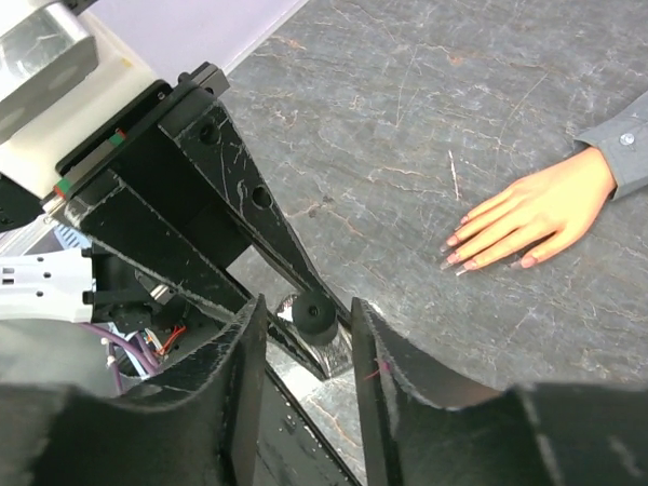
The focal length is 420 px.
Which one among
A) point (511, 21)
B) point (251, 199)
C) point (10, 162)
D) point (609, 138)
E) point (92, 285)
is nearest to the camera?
point (10, 162)

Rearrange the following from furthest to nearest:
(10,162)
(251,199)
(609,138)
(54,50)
(609,138) > (251,199) > (10,162) > (54,50)

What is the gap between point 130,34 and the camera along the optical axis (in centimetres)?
57.8

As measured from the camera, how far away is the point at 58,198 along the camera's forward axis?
0.142 m

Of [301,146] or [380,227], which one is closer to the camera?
[380,227]

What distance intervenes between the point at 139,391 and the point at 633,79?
1.995ft

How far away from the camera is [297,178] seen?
55.8 cm

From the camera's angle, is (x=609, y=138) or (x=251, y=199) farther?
(x=609, y=138)

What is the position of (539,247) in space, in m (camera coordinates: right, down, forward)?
(0.221, 0.005, 0.436)

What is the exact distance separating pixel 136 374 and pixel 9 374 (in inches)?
8.19

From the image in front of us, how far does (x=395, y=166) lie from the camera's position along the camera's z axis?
52.8 centimetres

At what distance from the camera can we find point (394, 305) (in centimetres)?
47.1

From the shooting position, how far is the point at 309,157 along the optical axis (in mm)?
564

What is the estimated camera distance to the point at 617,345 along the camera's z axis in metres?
0.405

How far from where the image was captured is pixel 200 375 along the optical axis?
82mm

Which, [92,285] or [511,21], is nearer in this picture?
[92,285]

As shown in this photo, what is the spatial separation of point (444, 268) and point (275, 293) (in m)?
0.198

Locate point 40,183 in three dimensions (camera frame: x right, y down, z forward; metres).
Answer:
(-0.097, -0.020, 0.141)

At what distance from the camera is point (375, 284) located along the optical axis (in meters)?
0.484

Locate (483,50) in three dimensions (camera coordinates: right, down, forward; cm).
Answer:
(20.7, -25.1, 55.4)

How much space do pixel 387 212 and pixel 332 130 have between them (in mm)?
145

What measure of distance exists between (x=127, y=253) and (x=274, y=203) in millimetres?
58

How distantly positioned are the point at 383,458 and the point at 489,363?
0.396m
